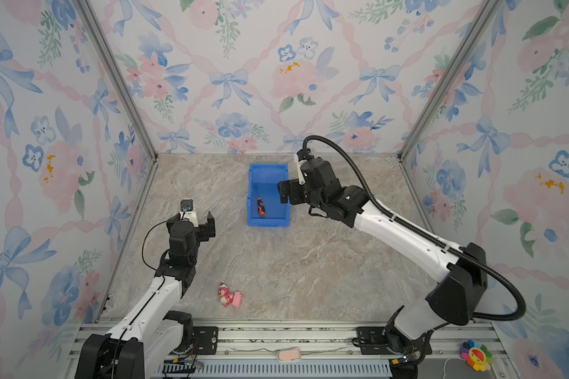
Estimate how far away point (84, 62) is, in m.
0.794
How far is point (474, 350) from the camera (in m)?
0.727
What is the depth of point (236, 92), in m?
1.017
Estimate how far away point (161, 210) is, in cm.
104.0
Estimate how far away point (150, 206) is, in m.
1.052
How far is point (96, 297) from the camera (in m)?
0.859
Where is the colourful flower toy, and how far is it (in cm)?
(478, 356), 71.5 cm
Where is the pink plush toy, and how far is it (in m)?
(228, 299), 0.799 m
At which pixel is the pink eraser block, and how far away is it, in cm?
(285, 355), 70.5 cm
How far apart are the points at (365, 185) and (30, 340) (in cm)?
83.4
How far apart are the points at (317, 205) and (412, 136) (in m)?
0.786
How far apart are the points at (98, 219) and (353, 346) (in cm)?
87.1
